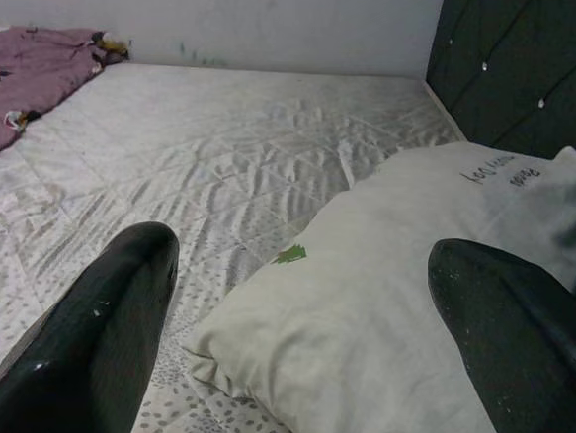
Input: farther from camera: point (x=72, y=104) or point (x=380, y=195)?
Output: Point (x=72, y=104)
Input: Is the camera more than 300 centimetres away from point (x=69, y=63)? Write 1 for yes and 0 for no.
Output: 0
Input: Range to point (x=546, y=287) in centimeters?
Output: 7.2 centimetres
Input: Give the depth of point (x=78, y=168) relative to the camera. Measure in centimeters.
Output: 83.2 centimetres
Input: Please report the distance between the lens and point (x=138, y=178). Measure in centimeters.
Output: 80.8 centimetres
Input: Distance of point (x=464, y=430) from the lens in centimeters?
Output: 28.4 centimetres
Input: Let me check the distance from point (x=69, y=63) to point (x=78, y=168). Measure in centimeters.
Output: 66.0 centimetres
Input: For the log: distance between point (x=138, y=178) and point (x=380, y=195) in centimeters?
Output: 52.1 centimetres
